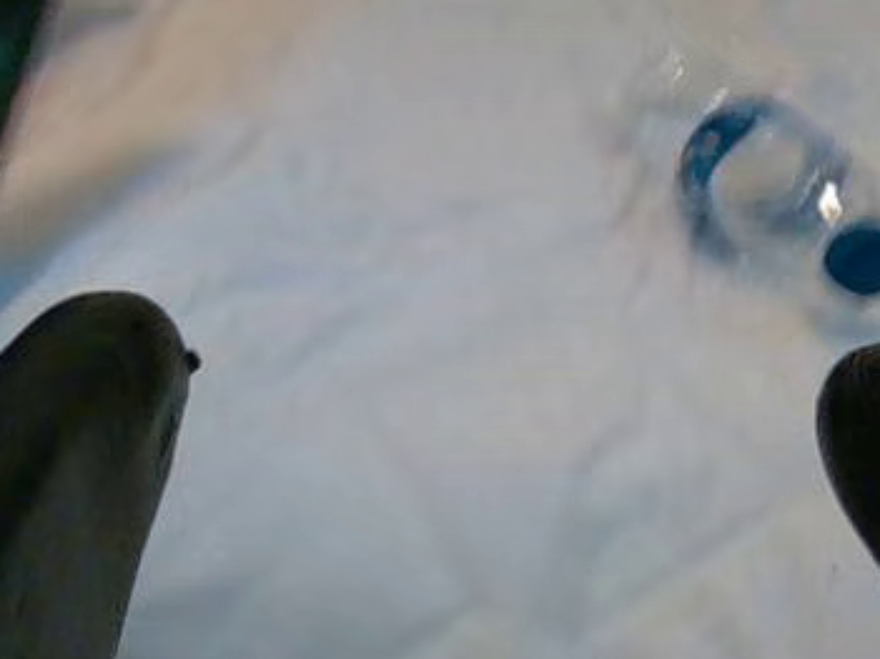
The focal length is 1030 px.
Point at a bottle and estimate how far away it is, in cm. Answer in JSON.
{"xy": [778, 201], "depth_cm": 43.2}
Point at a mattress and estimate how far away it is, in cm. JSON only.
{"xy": [512, 582], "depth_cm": 33.0}
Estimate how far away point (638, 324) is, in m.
0.405
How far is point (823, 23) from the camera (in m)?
0.683
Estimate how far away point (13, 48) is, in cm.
33.6
